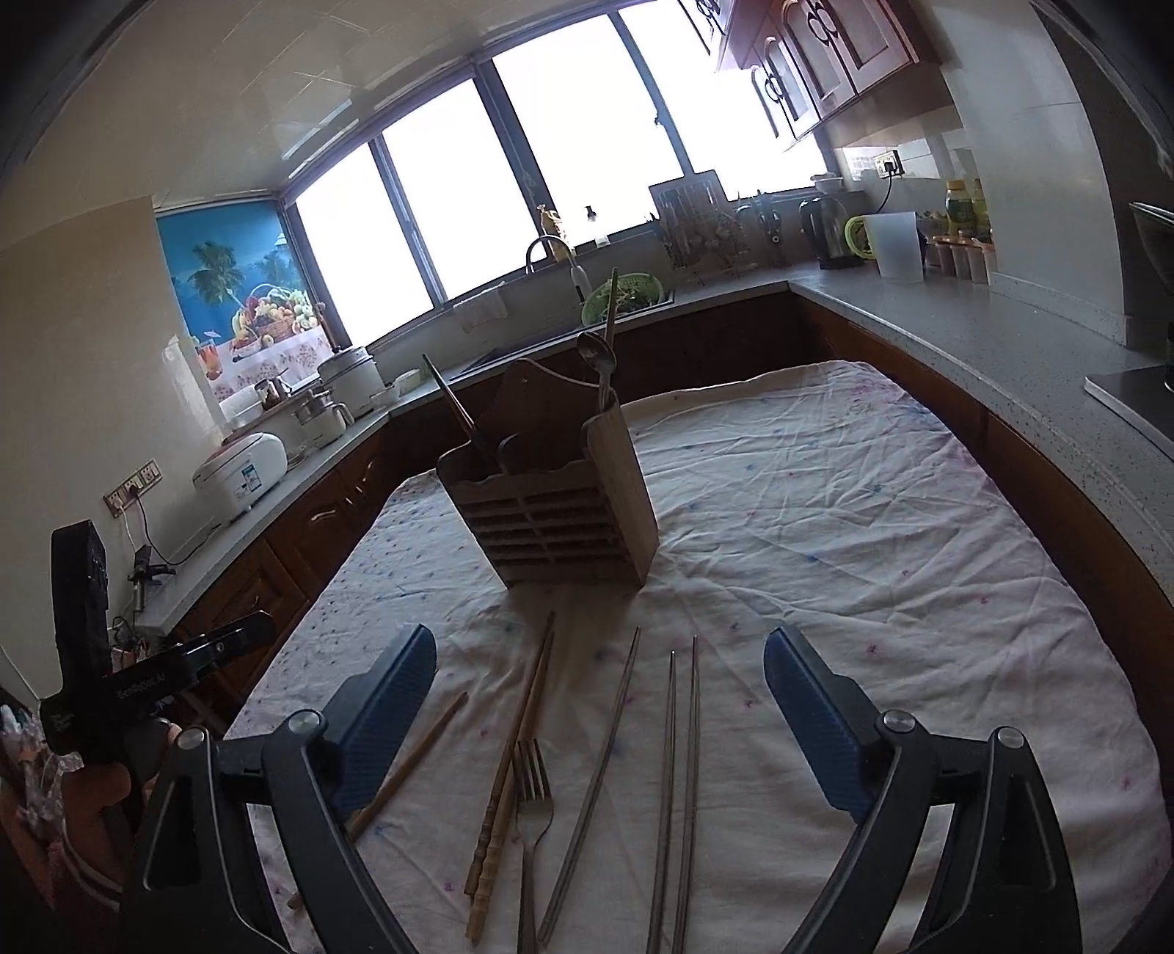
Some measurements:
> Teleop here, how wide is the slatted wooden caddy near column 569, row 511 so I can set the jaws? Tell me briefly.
Maybe 15.7 cm.
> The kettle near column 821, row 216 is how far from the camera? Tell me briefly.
Looks like 100.2 cm.
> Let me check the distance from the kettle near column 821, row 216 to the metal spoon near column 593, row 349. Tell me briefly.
Just about 120.4 cm.
